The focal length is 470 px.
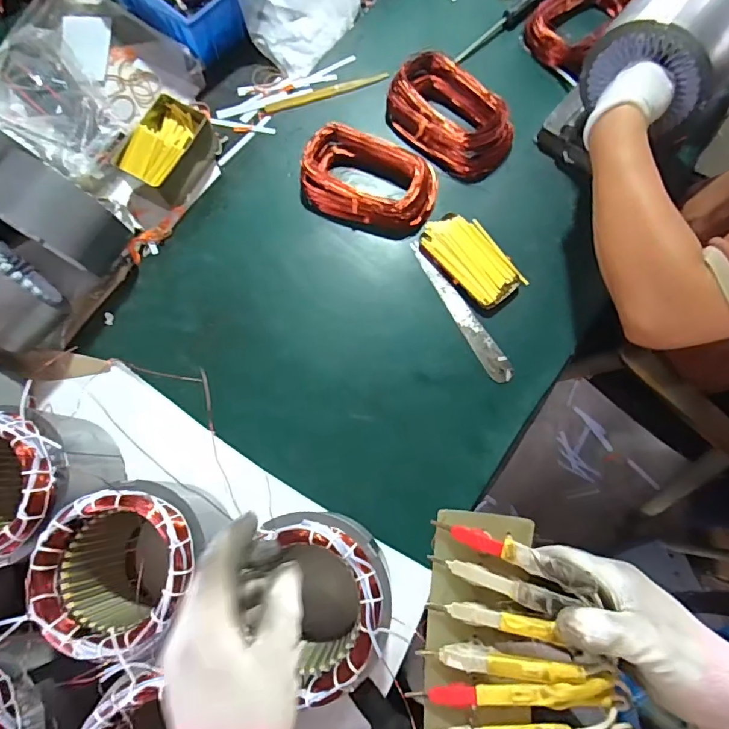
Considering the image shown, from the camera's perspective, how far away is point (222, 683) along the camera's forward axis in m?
0.26

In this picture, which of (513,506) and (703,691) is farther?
(513,506)

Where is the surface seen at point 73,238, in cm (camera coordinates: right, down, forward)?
(-34.3, -14.9, 55.8)

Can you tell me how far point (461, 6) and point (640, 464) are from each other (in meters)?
1.22

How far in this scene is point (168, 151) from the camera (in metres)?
0.65

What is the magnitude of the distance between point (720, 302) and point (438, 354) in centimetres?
29.6

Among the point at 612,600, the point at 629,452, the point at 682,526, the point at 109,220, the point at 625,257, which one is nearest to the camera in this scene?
the point at 612,600

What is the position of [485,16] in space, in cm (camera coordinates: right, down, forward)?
(20.6, -59.3, 80.4)

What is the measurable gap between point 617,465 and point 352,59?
1264mm

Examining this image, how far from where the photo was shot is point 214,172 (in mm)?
706

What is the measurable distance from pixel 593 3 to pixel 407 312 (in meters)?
0.65

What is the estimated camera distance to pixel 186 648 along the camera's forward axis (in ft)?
0.89

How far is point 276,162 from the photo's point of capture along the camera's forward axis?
71.0 centimetres

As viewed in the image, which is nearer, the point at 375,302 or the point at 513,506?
the point at 375,302

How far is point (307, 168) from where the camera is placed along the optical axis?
26.41 inches

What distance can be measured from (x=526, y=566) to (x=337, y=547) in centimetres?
16.2

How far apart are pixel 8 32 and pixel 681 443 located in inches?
52.99

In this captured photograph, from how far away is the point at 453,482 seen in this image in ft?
1.84

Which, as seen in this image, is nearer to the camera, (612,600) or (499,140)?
(612,600)

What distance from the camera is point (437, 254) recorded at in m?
0.65

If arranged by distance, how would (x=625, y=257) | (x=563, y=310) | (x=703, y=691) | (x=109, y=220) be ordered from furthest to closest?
1. (x=563, y=310)
2. (x=109, y=220)
3. (x=625, y=257)
4. (x=703, y=691)

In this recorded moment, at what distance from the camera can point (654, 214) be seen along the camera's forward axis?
49.8 cm

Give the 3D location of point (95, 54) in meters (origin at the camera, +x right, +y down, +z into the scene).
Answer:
(-0.426, -0.491, 0.748)
